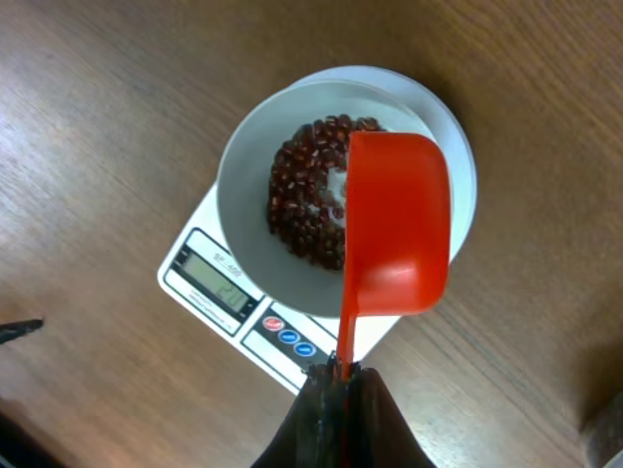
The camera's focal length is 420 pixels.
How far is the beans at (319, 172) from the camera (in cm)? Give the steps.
True span ≈ 8.6 cm
Endpoints: (294, 255), (338, 116)
Span in the image = √((338 - 294)² + (255 - 116)²) = 146 px
Depth = focal length · true span / span in the image = 420 · 8.6 / 146 = 24.7 cm
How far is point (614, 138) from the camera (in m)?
0.27
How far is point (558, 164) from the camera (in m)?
0.27
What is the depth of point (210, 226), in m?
0.29
